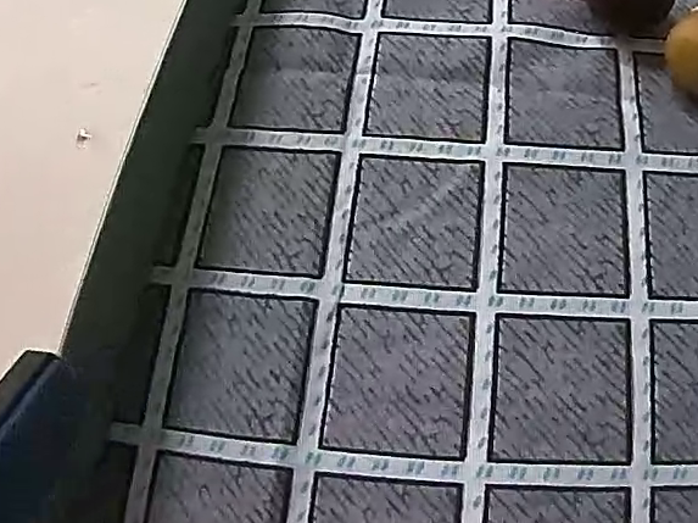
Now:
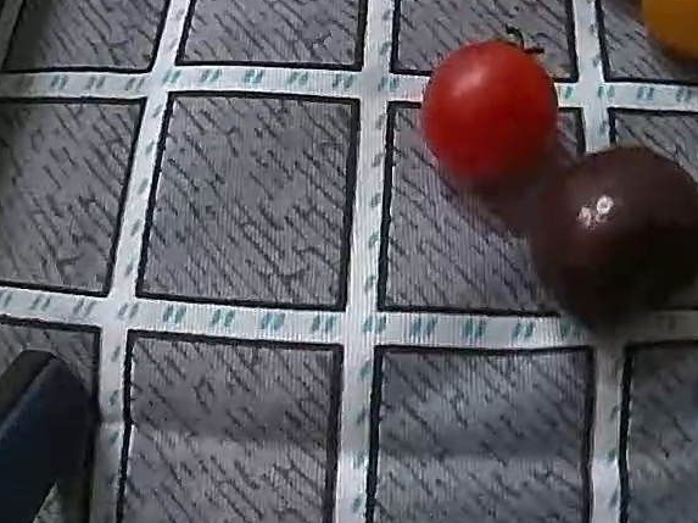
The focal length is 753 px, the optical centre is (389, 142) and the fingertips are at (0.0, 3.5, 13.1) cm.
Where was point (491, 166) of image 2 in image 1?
out of view
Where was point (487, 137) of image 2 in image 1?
out of view
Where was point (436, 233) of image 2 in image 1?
[537, 2]
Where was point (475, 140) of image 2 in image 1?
out of view
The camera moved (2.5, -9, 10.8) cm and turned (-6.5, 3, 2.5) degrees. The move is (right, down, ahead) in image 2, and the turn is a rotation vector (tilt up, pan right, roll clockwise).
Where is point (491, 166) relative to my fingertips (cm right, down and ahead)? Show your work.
Same point in image 1: out of view, so can't triangulate
Depth by eye ~ 11.6 cm
Right of the camera = (x - centre x) * depth / focal length = (491 - 389) * 11.6 / 753 = 1.6 cm
Down from the camera = (y - centre y) * depth / focal length = (166 - 142) * 11.6 / 753 = 0.4 cm
From the fingertips = (right, down, depth) - fingertips = (1.6, 0.4, 11.6) - (0.0, 3.5, 13.1) = (1.6, -3.1, -1.5) cm
Between the fingers? no
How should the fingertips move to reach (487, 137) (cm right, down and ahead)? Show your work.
Same point in image 1: out of view, so can't triangulate
Depth by eye ~ 11.4 cm
Right of the camera = (x - centre x) * depth / focal length = (487 - 389) * 11.4 / 753 = 1.5 cm
Down from the camera = (y - centre y) * depth / focal length = (137 - 142) * 11.4 / 753 = -0.1 cm
From the fingertips = (right, down, depth) - fingertips = (1.5, -0.1, 11.4) - (0.0, 3.5, 13.1) = (1.5, -3.6, -1.7) cm
Between the fingers? no
